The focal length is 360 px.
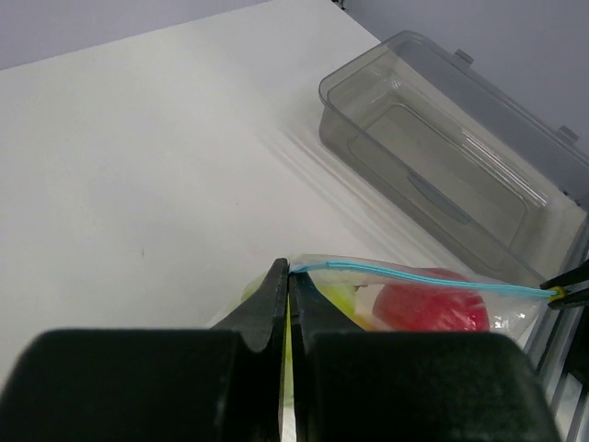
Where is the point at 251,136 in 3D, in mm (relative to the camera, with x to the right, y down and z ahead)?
(-62, -123, 504)

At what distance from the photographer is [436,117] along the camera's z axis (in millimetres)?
649

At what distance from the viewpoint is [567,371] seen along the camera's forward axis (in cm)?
45.6

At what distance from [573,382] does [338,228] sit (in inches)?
14.00

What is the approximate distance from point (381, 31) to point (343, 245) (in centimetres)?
59.4

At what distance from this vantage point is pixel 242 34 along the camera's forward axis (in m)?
0.615

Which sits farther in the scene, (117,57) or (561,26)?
(561,26)

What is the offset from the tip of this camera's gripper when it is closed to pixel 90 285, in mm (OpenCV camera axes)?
(-199, 41, 198)

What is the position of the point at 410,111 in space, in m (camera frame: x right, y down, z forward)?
(0.206, -0.202, 0.642)

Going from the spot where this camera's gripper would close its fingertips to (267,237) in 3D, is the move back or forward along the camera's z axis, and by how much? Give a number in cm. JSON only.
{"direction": "forward", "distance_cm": 28.2}

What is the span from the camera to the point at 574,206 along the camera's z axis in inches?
25.13

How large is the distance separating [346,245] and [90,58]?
43.5 centimetres

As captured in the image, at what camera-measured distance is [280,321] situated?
0.086m

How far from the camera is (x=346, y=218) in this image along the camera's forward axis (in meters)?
0.479

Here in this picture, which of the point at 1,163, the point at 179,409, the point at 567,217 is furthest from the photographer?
the point at 567,217

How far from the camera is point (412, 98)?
0.656 metres

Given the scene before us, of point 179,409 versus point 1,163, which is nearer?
point 179,409

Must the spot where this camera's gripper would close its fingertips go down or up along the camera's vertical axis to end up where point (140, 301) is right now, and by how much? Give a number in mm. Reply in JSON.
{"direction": "down", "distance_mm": 57}

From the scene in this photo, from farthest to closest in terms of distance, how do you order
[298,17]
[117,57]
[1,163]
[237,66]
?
[298,17] > [237,66] > [117,57] > [1,163]

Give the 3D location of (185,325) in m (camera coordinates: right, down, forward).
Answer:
(-0.109, 0.100, 0.354)

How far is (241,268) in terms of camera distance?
40.1 centimetres

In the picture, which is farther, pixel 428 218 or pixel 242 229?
pixel 428 218

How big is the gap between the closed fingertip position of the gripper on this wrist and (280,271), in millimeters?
19

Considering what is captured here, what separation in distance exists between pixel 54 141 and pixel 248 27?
387 mm

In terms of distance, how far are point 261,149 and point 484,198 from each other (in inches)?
14.52

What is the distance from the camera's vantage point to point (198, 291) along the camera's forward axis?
1.230 feet

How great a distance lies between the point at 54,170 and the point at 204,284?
212 mm
